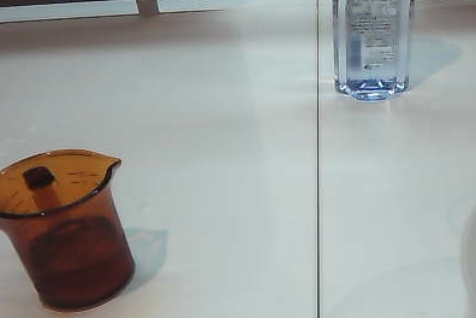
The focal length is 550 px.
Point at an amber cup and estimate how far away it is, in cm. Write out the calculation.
Location: (61, 229)
Opposite edges: (39, 153), (61, 311)
Apparent size = √((61 - 39)² + (311 - 153)²) = 160 px
Real size ≈ 8.0 cm
Distance = focal length × real size / apparent size = 550 × 8.0 / 160 = 27.5 cm
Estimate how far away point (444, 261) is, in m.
0.290
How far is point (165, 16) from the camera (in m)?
0.638
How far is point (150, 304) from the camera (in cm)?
27.9
